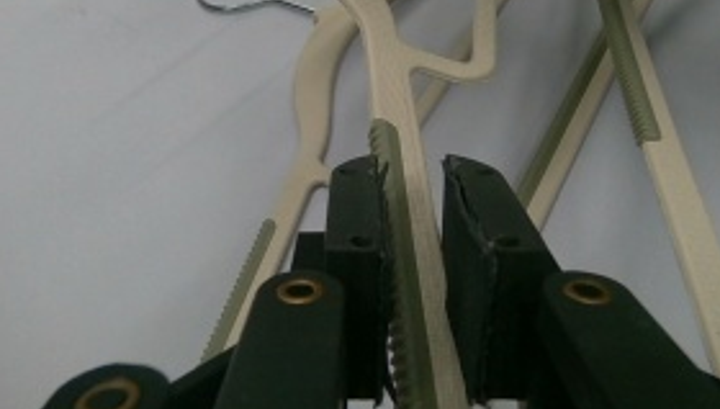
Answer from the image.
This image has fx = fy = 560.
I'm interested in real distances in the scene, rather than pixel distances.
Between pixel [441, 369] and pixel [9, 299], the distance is 18.7 cm.
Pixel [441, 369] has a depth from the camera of 8.6 cm.
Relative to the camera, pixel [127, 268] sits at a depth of 20.6 cm.
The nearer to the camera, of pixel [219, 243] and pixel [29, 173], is pixel [219, 243].
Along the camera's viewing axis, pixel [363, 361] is 8.1 cm out.
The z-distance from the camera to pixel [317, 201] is 20.7 cm.
